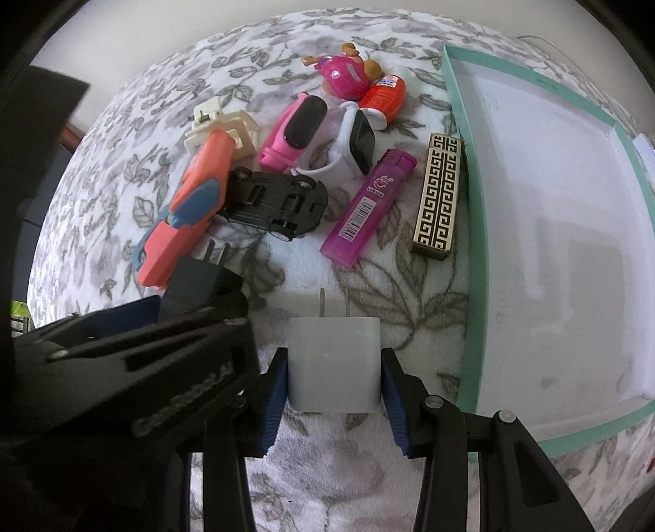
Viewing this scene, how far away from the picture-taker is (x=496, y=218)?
0.121m

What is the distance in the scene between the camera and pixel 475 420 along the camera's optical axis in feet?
0.221

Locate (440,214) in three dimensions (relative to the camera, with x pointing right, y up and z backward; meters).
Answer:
(0.055, 0.037, -0.116)

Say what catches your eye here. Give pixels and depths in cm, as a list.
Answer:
- purple lighter (369,209): 12.8 cm
- green-rimmed white tray (475,262): 11.0 cm
- white plug adapter (334,362): 10.2 cm
- pink watch (297,131): 11.5 cm
- patterned gold box (438,197): 11.7 cm
- black toy car (274,203): 12.4 cm

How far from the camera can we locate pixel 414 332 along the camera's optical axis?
4.83 inches

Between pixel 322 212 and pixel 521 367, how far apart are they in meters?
0.136

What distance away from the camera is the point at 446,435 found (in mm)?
58

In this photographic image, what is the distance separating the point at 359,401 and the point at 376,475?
2.37 inches

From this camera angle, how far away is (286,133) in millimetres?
112

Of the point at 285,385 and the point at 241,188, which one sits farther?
the point at 241,188

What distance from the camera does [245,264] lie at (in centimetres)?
14.6

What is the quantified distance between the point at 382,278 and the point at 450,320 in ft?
0.140

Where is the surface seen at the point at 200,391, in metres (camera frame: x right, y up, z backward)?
(-0.035, -0.028, -0.056)

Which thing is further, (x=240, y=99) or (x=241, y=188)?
(x=240, y=99)

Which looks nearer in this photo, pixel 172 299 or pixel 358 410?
pixel 358 410

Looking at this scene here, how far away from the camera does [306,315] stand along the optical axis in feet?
0.440

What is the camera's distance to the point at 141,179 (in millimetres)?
189

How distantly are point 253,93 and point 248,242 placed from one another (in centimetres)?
16.4
